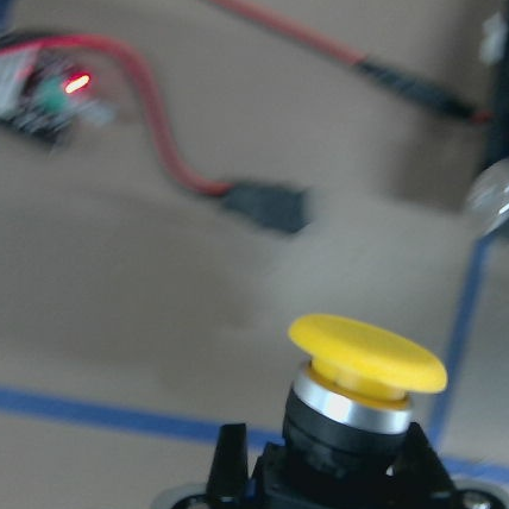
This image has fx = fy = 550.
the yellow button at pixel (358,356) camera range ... 0.131m.
